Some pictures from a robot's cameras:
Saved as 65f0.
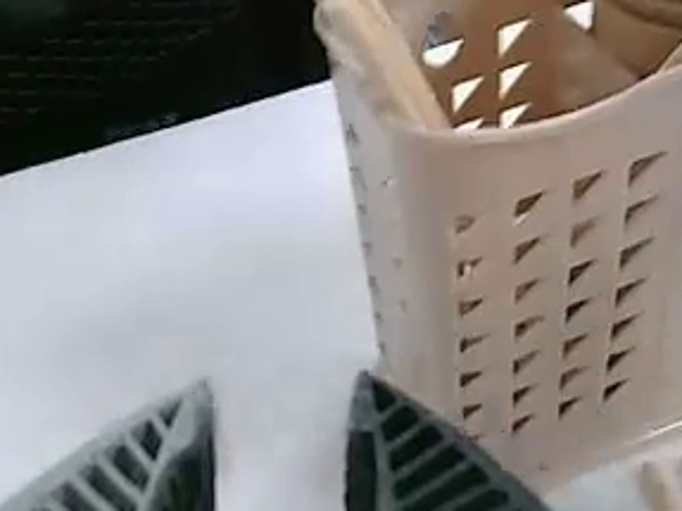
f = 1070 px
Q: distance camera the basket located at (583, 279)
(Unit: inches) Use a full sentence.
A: The basket located at (583, 279) appears at a camera distance of 11.1 in.
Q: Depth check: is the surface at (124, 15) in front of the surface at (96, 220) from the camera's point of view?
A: No.
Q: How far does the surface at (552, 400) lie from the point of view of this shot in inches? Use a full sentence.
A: Seen from the camera, the surface at (552, 400) lies at a depth of 12.7 in.
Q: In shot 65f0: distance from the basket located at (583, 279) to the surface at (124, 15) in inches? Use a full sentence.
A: The distance of the basket located at (583, 279) from the surface at (124, 15) is about 22.4 in.
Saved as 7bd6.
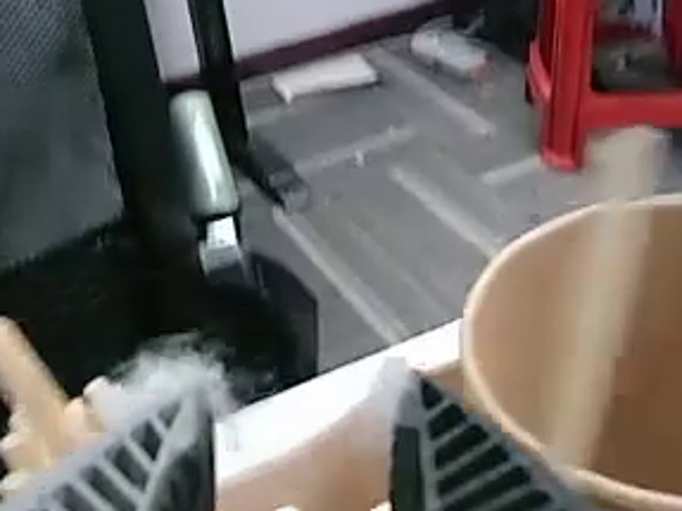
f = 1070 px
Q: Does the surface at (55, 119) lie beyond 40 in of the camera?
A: No.
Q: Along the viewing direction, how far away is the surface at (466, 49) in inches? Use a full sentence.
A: The camera's distance to the surface at (466, 49) comes out to 90.2 in.
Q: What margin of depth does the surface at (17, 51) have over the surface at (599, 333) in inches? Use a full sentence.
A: The depth of the surface at (17, 51) exceeds that of the surface at (599, 333) by 12.8 in.
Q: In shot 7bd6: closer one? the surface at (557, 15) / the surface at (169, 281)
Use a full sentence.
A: Checking the surface at (557, 15) against the surface at (169, 281), the one with less depth is the surface at (169, 281).
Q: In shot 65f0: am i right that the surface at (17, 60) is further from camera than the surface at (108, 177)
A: Yes.
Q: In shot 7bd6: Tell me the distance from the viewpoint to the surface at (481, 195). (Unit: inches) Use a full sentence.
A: From the lens, the surface at (481, 195) is about 73.2 in away.
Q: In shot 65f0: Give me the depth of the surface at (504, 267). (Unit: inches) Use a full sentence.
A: Measured from the camera, the surface at (504, 267) is 10.5 in away.
